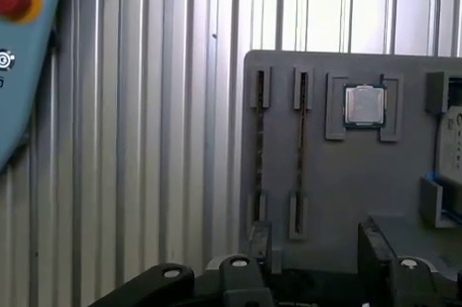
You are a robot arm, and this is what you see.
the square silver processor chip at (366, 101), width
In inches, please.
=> The square silver processor chip at (366, 101) measures 1.4 in across.
